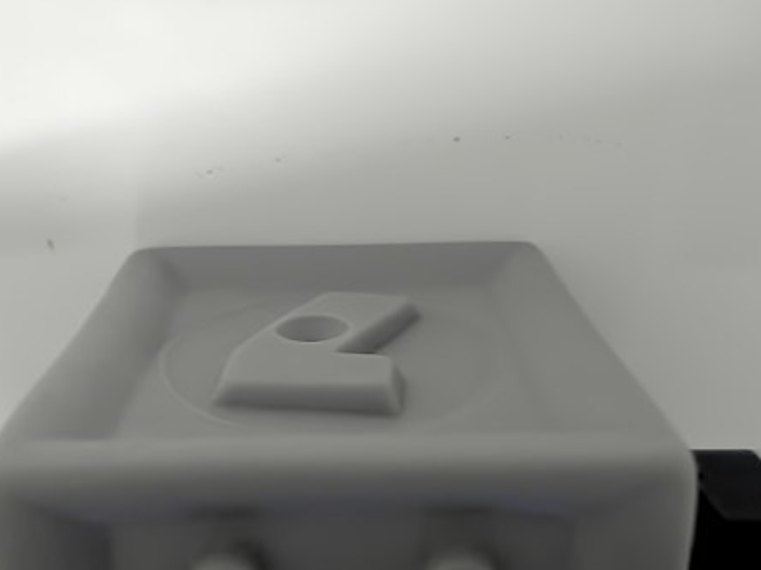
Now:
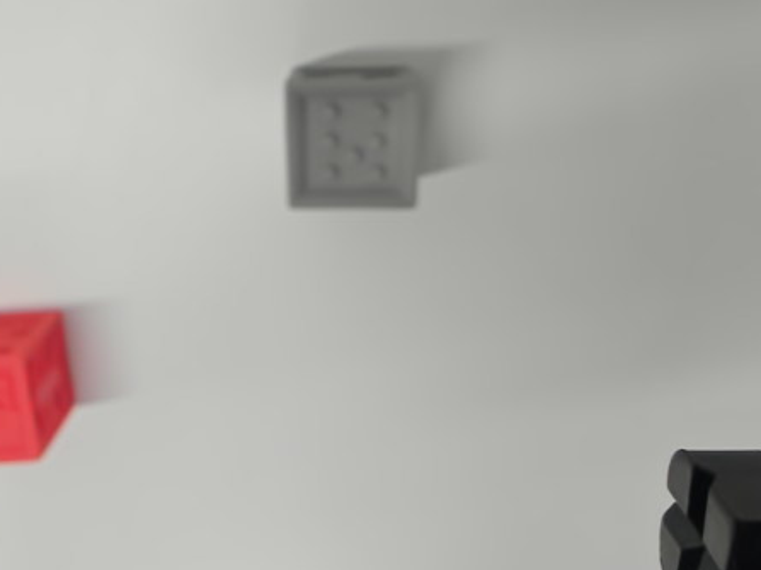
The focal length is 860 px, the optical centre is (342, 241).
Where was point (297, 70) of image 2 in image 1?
[154, 254]
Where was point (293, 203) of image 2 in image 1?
out of view
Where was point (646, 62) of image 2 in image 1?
out of view
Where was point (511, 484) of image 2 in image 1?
out of view
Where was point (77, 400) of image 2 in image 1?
out of view
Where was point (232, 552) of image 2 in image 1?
out of view
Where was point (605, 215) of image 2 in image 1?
out of view
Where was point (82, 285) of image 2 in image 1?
out of view
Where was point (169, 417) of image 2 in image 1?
out of view
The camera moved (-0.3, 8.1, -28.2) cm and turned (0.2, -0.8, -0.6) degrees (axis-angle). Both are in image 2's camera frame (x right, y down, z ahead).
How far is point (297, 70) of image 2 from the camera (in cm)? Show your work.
Same point in image 1: (154, 254)
Lens distortion: small
Corrected for the turn = (154, 254) rotated by (-0.2, 0.8, 0.6) degrees = (166, 255)
Parallax in y = 255 - 70 = 185 px
Pixels from centre = 255 - 241 = 14 px
Depth = (focal length × move down - pixels from centre × move ahead) / parallax = (860 × 8.1 - 14 × (-28.2)) / 185 = (6966 - (-394.8)) / 185 = 7360.8 / 185 = 39.8 cm
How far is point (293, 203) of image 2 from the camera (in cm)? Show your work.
Same point in image 1: out of view, so can't triangulate
Depth ≈ 35.9 cm
